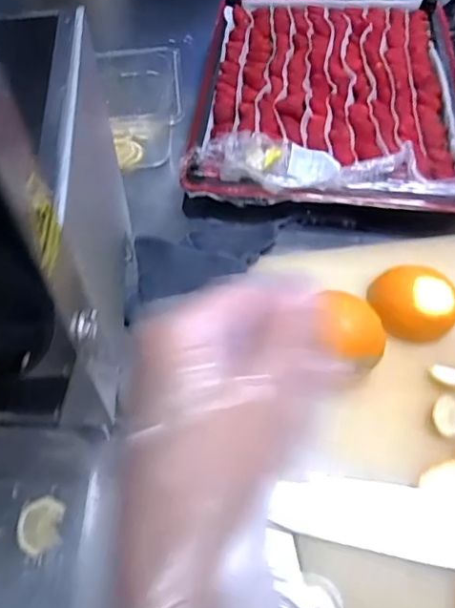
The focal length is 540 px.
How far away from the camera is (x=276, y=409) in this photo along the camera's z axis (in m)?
0.196

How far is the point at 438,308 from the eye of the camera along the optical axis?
530 mm

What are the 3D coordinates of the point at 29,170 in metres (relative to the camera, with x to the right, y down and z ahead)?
(-0.084, -0.057, 0.219)

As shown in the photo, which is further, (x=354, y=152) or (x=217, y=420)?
(x=354, y=152)

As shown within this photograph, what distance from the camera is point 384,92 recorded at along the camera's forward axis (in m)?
0.693

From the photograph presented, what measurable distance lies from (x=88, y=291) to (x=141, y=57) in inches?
12.88

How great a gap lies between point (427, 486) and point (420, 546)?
45 mm

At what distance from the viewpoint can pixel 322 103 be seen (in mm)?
698

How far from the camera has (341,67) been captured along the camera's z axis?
0.731 m

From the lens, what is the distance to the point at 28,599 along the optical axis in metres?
0.452

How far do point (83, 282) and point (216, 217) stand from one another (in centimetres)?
18.1

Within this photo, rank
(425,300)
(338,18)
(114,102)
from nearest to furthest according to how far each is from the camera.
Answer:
(425,300), (114,102), (338,18)

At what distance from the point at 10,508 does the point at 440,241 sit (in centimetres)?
50.6

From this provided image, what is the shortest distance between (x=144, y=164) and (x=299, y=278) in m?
0.264

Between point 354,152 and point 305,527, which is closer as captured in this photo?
point 305,527

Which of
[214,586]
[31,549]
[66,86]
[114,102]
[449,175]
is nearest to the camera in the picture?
[214,586]

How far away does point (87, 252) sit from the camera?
2.217ft

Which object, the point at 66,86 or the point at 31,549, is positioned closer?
the point at 66,86

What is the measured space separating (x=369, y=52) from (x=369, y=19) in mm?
84

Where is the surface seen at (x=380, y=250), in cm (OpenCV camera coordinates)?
(16.5, -6.2, 60.9)

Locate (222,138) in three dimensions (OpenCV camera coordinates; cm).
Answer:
(-0.6, -19.7, 62.5)

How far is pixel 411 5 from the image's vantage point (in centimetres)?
79.8

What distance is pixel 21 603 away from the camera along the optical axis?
0.450m
